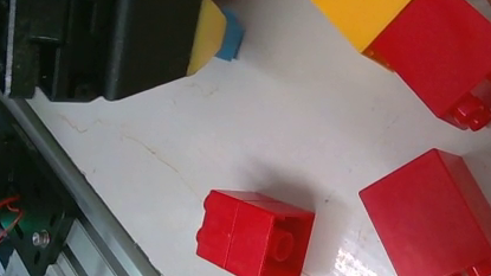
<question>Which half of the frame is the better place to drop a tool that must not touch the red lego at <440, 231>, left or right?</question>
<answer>left</answer>
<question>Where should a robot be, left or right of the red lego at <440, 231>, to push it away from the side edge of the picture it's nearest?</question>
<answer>right</answer>
